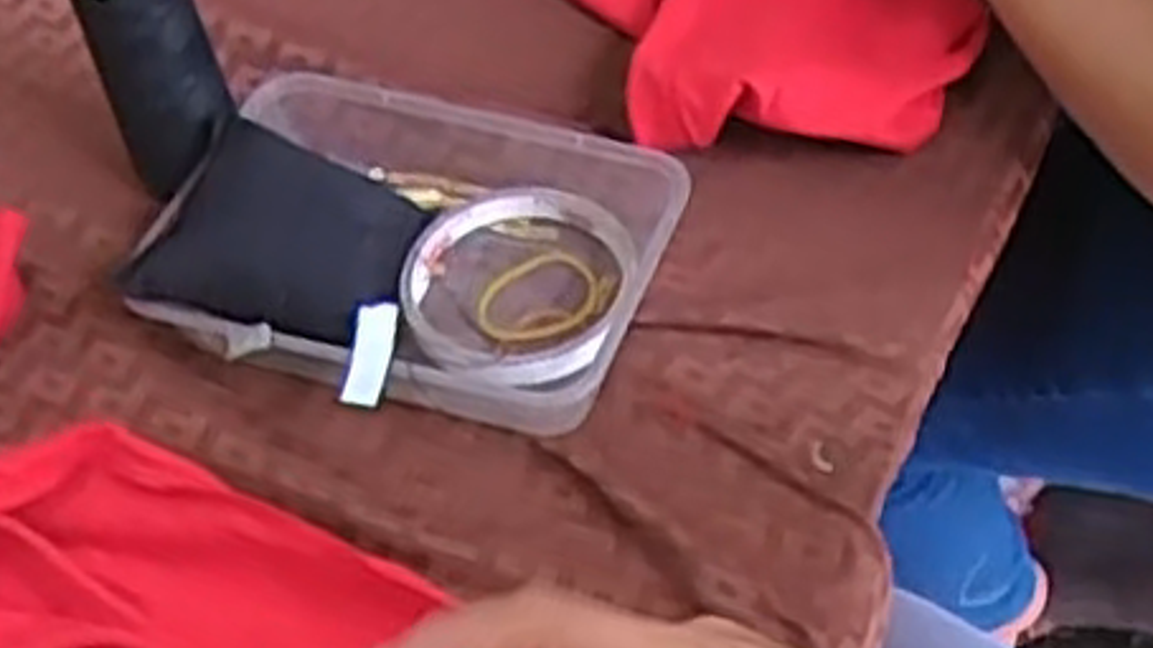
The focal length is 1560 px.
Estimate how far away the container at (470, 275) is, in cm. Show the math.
Endpoints: (167, 205), (640, 312)
Actual span ≈ 17.6 cm
Span in pixels = sqrt((640 - 167)^2 + (312 - 205)^2) = 485 px
Depth = focal length * actual span / span in pixels = 1560 * 17.6 / 485 = 56.6 cm
